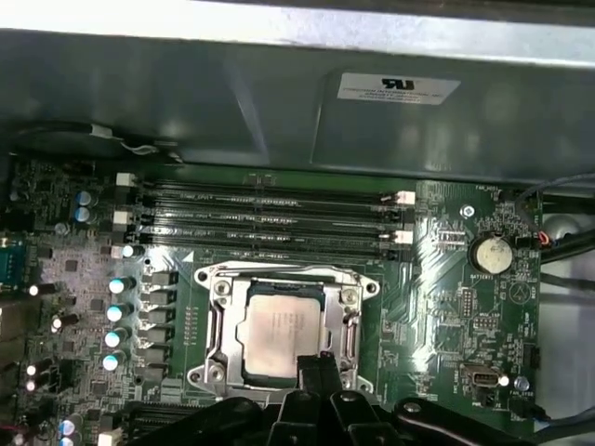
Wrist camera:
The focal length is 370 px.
Prompt: What gripper opening do I need for the chip seen at (x=280, y=330)?
(A) 8 centimetres
(B) 4 centimetres
(C) 14 centimetres
(D) 2 centimetres
Response: B

